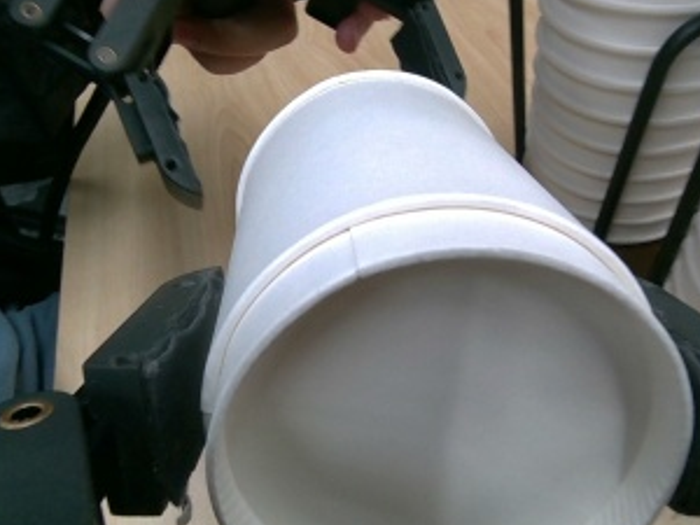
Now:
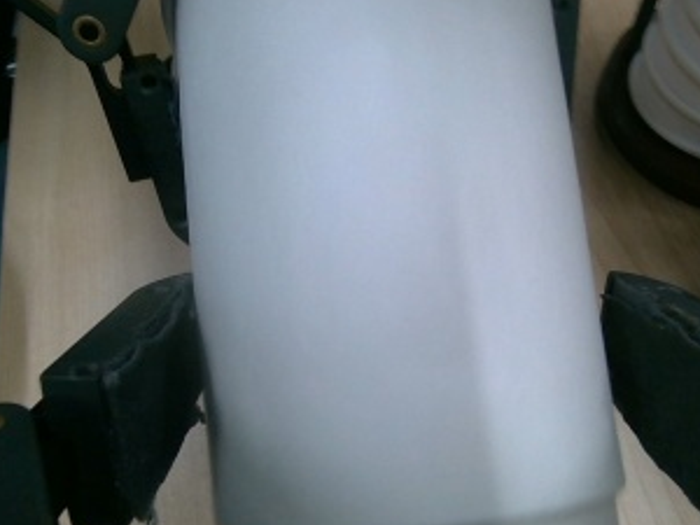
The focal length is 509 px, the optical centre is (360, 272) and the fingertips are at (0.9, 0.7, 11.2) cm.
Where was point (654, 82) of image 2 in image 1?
[542, 172]
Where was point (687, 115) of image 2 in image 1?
[569, 191]
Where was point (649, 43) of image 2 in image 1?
[529, 145]
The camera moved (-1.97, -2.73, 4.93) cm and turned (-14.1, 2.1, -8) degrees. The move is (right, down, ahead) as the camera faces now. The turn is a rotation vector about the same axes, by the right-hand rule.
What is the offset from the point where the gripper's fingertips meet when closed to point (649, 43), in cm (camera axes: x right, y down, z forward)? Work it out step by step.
Same point in image 1: (529, 145)
Lens distortion: small
Corrected for the turn = (529, 145) rotated by (14.1, -2.1, 8) degrees = (549, 30)
Disparity in x = 549 − 649 = -100 px
Pixels from centre = 549 − 360 = 189 px
Depth = (focal length × move right − pixels from centre × move ahead) ÷ disparity = (509 × (-1.97) − 189 × 4.93) ÷ (-100) = (-1002.73 − 931.77) ÷ (-100) = -1934.5 ÷ (-100) = 19.3 cm
Right of the camera ≈ 11.1 cm
Down from the camera ≈ -8.8 cm
From the fingertips = (right, down, depth) − fingertips = (11.1, -8.8, 19.3) − (0.9, 0.7, 11.2) = (10.2, -9.5, 8.1) cm
Would the fingertips close on that exact spot? no
